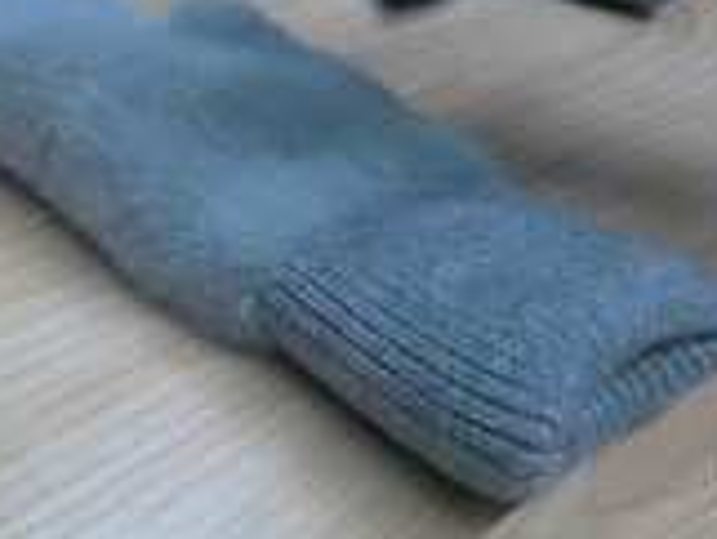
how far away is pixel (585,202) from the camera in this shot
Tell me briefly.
The distance between the lens and pixel (585,202) is 0.29 m.
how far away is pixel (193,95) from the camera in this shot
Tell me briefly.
The distance between the lens and pixel (193,95) is 0.23 m.
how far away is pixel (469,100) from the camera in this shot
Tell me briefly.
The distance between the lens and pixel (469,100) is 0.34 m.
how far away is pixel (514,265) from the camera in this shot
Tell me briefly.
The distance between the lens and pixel (514,265) is 0.19 m.
